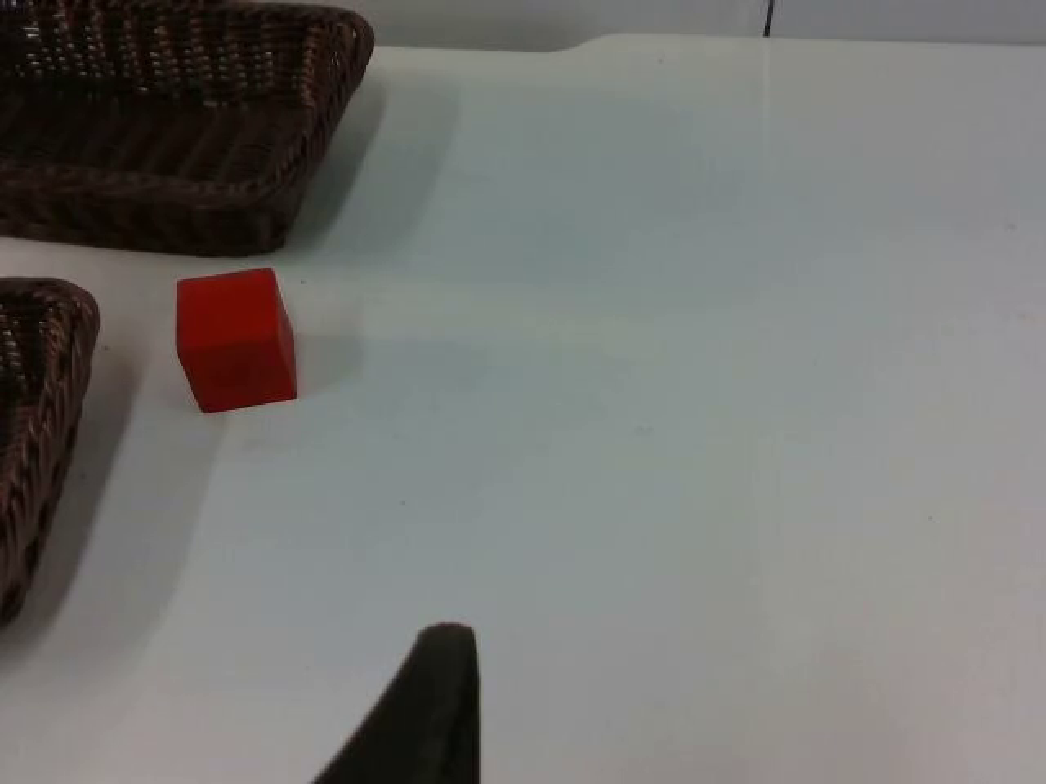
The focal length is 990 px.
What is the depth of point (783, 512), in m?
0.454
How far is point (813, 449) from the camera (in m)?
0.478
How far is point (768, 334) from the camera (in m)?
0.529
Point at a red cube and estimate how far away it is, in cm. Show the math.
Location: (239, 337)
Edge pixels: (224, 275), (244, 407)
Apparent size = √((244 - 224)² + (407 - 275)²) = 134 px
True size ≈ 6.6 cm
Distance from the camera = focal length × true size / apparent size = 990 × 6.6 / 134 = 48.8 cm
